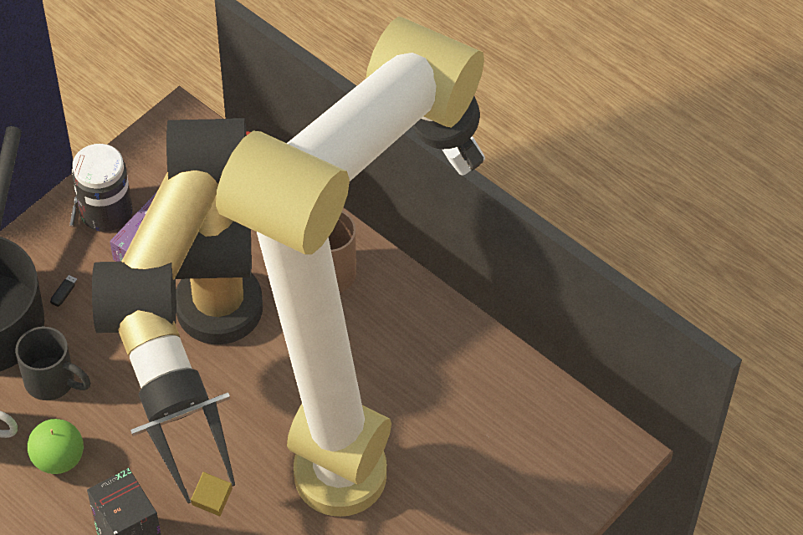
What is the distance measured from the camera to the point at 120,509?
2606 millimetres

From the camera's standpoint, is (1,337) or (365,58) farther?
(365,58)

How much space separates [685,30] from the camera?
441.9cm

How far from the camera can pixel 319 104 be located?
3087mm

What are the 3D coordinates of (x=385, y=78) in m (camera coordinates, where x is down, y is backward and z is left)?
(-0.201, -2.254, 0.017)

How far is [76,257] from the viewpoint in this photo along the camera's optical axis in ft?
9.746

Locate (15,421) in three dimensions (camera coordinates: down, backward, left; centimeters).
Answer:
(20.1, -275.4, 50.4)

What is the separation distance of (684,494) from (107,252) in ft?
2.969

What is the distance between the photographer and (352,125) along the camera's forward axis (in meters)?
2.171

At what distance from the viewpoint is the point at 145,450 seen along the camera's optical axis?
279.9cm

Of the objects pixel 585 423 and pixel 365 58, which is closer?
pixel 585 423

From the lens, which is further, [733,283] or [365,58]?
[365,58]

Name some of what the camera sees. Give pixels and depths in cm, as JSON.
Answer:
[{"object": "mug", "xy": [48, 364], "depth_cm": 286.6}, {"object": "block", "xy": [212, 494], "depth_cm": 261.1}]

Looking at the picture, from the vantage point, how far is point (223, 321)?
113.08 inches

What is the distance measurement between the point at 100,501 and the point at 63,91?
72.52 inches

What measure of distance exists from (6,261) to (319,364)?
2.272 ft

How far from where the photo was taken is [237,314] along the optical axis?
2.879m

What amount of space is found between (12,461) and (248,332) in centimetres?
36.2
